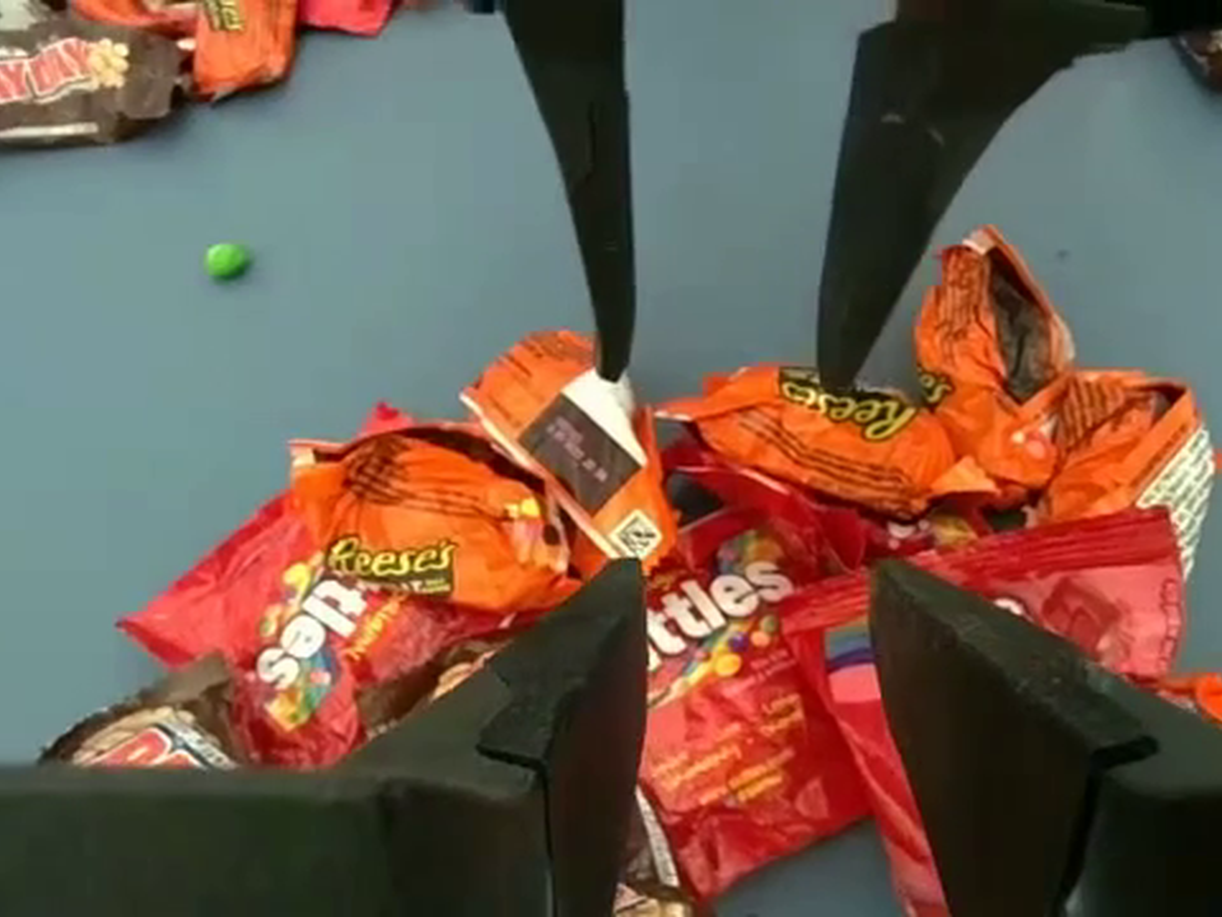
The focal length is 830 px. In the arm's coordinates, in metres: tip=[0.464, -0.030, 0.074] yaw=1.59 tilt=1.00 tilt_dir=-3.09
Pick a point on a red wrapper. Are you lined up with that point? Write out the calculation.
Red wrapper: at (747, 778)
Going straight down, the gripper lands at: (755, 763)
Offset right in the image ≈ -0.001 m
Offset up in the image ≈ -0.002 m
Image right, in the arm's axes = (cos(yaw), sin(yaw)) = (cos(1.59), sin(1.59)) = (-0.019, 1.000)
Image up, in the arm's axes = (-sin(yaw), cos(yaw)) = (-1.000, -0.019)
Move = offset right × image right + offset up × image up = -0.001 × (-0.019, 1.000) + (-0.002) × (-1.000, -0.019) = (0.002, -0.001) m
New position = tip + move = (0.464, -0.030) + (0.002, -0.001) = (0.466, -0.031) m
Distance to move = √(0.002² + (-0.001)²) = 0.002 m
Lined up (within 0.02 m)? 0.002 < 0.02, so yes
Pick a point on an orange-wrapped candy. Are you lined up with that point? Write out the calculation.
Orange-wrapped candy: at (991, 332)
Going straight down, the gripper lands at: (755, 763)
Offset right in the image ≈ 0.066 m
Offset up in the image ≈ 0.105 m
Image right, in the arm's axes = (cos(yaw), sin(yaw)) = (cos(1.59), sin(1.59)) = (-0.019, 1.000)
Image up, in the arm's axes = (-sin(yaw), cos(yaw)) = (-1.000, -0.019)
Move = offset right × image right + offset up × image up = 0.066 × (-0.019, 1.000) + 0.105 × (-1.000, -0.019) = (-0.106, 0.064) m
New position = tip + move = (0.464, -0.030) + (-0.106, 0.064) = (0.358, 0.034) m
Distance to move = √((-0.106)² + 0.064²) = 0.124 m
Lined up (within 0.02 m)? 0.124 ≥ 0.02, so no
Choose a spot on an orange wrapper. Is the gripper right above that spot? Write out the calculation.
Orange wrapper: at (856, 444)
Going straight down, the gripper lands at: (755, 763)
Offset right in the image ≈ 0.025 m
Offset up in the image ≈ 0.061 m
Image right, in the arm's axes = (cos(yaw), sin(yaw)) = (cos(1.59), sin(1.59)) = (-0.019, 1.000)
Image up, in the arm's axes = (-sin(yaw), cos(yaw)) = (-1.000, -0.019)
Move = offset right × image right + offset up × image up = 0.025 × (-0.019, 1.000) + 0.061 × (-1.000, -0.019) = (-0.061, 0.024) m
New position = tip + move = (0.464, -0.030) + (-0.061, 0.024) = (0.403, -0.006) m
Distance to move = √((-0.061)² + 0.024²) = 0.066 m
Lined up (within 0.02 m)? 0.066 ≥ 0.02, so no
